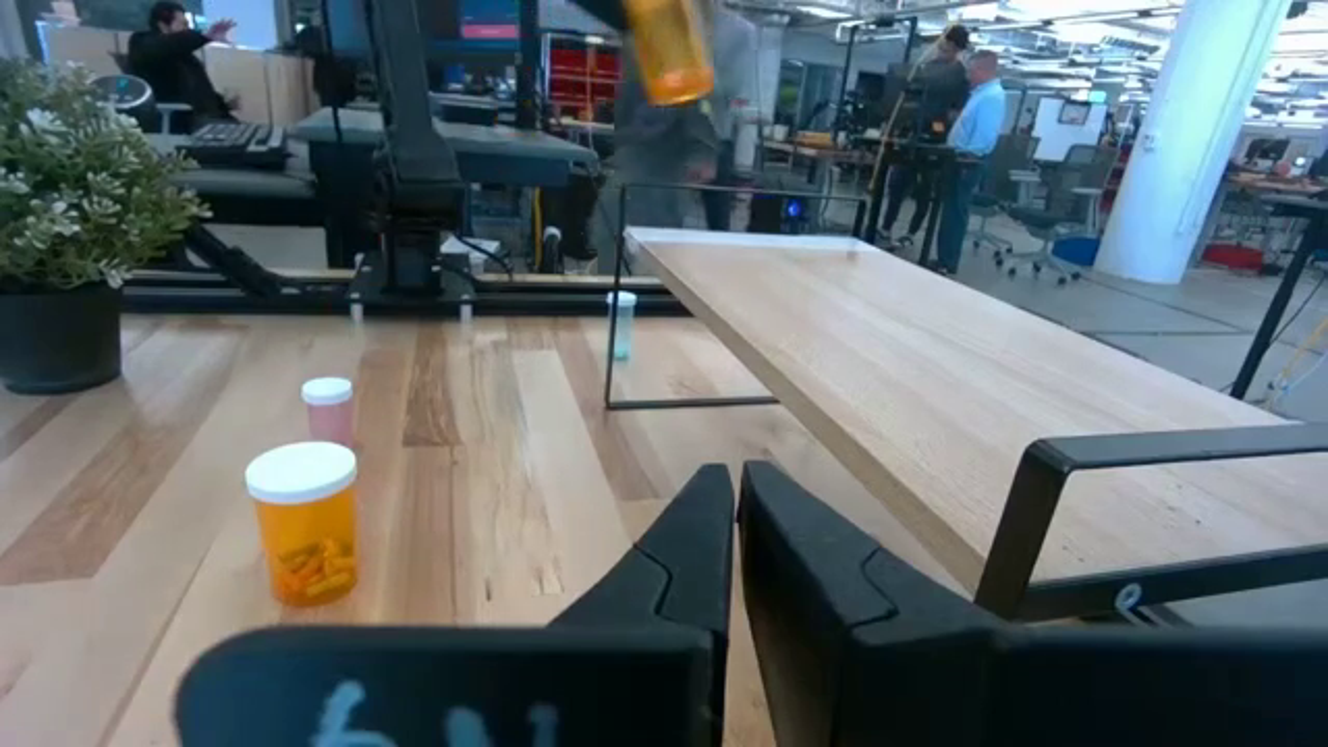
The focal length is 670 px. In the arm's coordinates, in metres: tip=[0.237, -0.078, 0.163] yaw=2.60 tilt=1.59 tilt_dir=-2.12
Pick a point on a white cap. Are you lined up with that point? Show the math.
White cap: at (297, 474)
Where the gripper would land if it went straight down: below the image
Gap right in the image ≈ -0.167 m
Gap up in the image ≈ 0.170 m
Image right, in the arm's axes = (cos(yaw), sin(yaw)) = (cos(2.60), sin(2.60)) = (-0.857, 0.516)
Image up, in the arm's axes = (-sin(yaw), cos(yaw)) = (-0.516, -0.857)
Move = gap right · image right + gap up · image up = -0.167 · (-0.857, 0.516) + 0.170 · (-0.516, -0.857) = (0.055, -0.232) m
Target = tip + move = (0.237, -0.078) + (0.055, -0.232) = (0.292, -0.310) m
Distance to move = √(0.055² + (-0.232)²) = 0.238 m
Lined up (within 0.02 m)? 0.238 ≥ 0.02, so no
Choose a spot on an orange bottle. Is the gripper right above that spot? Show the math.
Orange bottle: at (671, 44)
Where the gripper would land if it went straight down: below the image
Gap right in the image ≈ -0.019 m
Gap up in the image ≈ 0.342 m
Image right, in the arm's axes = (cos(yaw), sin(yaw)) = (cos(2.60), sin(2.60)) = (-0.857, 0.516)
Image up, in the arm's axes = (-sin(yaw), cos(yaw)) = (-0.516, -0.857)
Move = gap right · image right + gap up · image up = -0.019 · (-0.857, 0.516) + 0.342 · (-0.516, -0.857) = (-0.160, -0.303) m
Target = tip + move = (0.237, -0.078) + (-0.160, -0.303) = (0.077, -0.381) m
Distance to move = √((-0.160)² + (-0.303)²) = 0.343 m
Lined up (within 0.02 m)? 0.343 ≥ 0.02, so no
